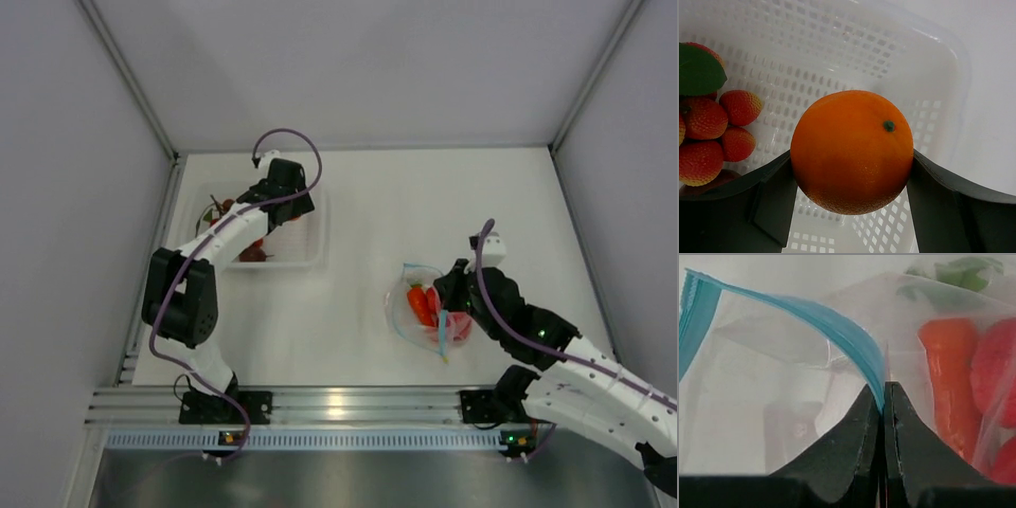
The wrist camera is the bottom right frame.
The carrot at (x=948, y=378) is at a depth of 28 cm.
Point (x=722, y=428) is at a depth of 39 cm.
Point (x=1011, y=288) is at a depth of 29 cm.
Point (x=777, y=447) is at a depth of 37 cm.
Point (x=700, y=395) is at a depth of 41 cm.
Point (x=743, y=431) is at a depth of 39 cm.
